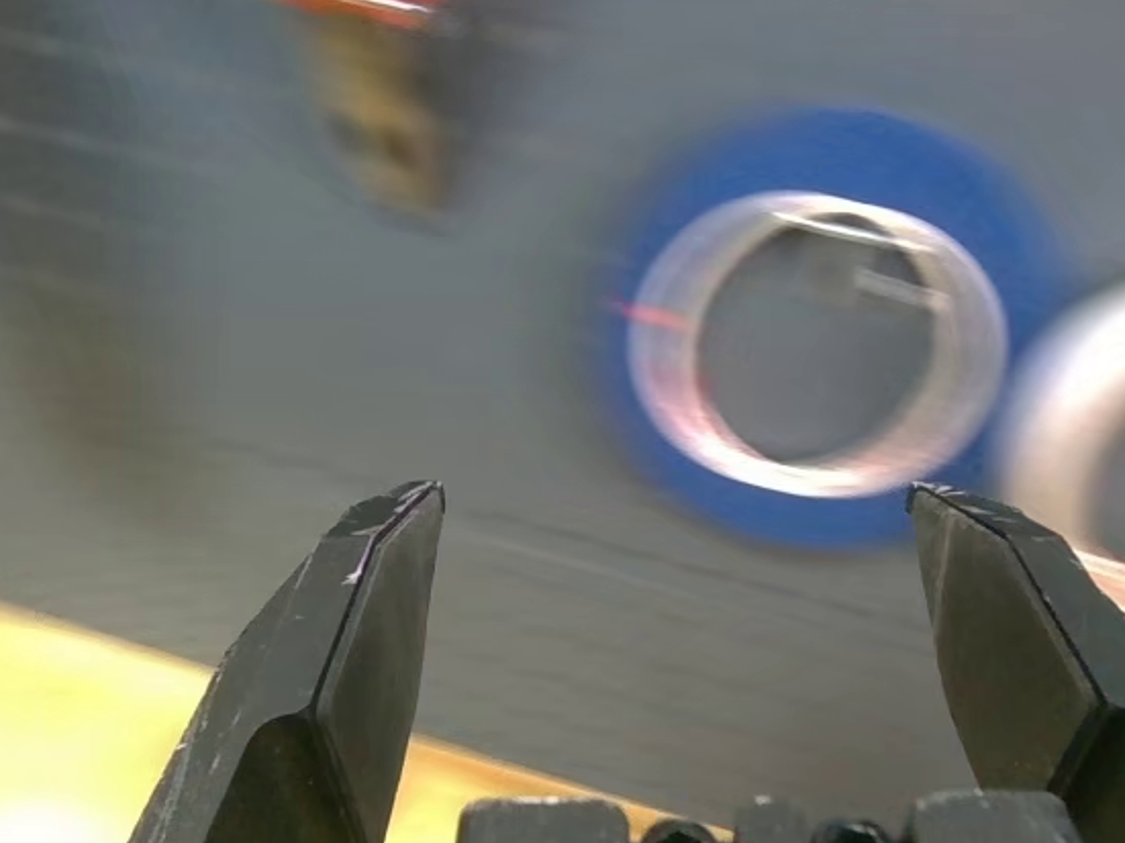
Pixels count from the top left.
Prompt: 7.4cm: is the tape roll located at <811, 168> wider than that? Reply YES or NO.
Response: YES

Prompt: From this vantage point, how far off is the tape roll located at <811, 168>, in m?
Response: Around 0.186m.

